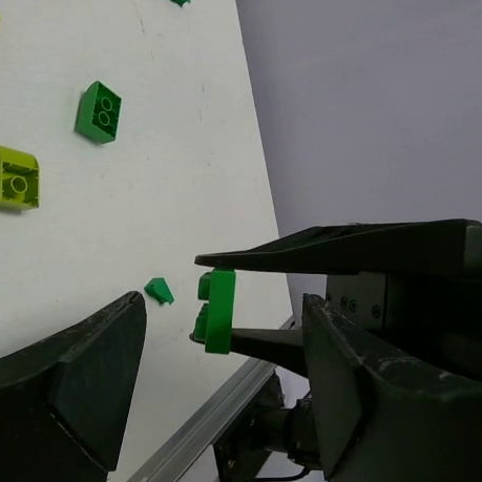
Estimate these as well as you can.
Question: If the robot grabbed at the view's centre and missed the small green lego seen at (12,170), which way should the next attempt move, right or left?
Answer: left

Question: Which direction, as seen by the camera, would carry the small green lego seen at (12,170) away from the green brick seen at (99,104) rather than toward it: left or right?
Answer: left

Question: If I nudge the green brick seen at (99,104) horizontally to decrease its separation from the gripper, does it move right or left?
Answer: right

